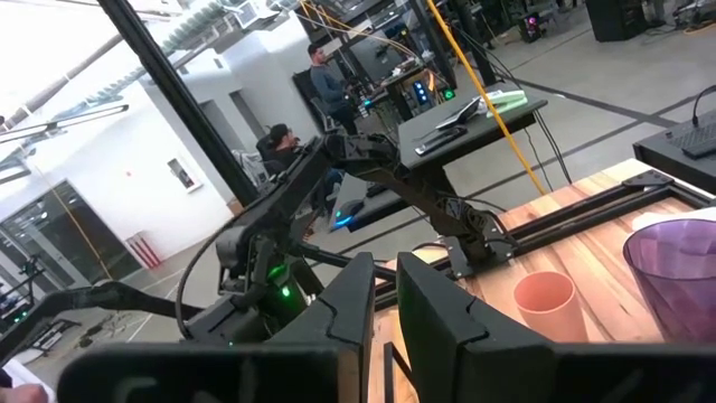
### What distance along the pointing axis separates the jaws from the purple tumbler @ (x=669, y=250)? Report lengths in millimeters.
249 mm

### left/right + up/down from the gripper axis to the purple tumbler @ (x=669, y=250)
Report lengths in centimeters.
Right by 32.8 cm, then down by 12.6 cm

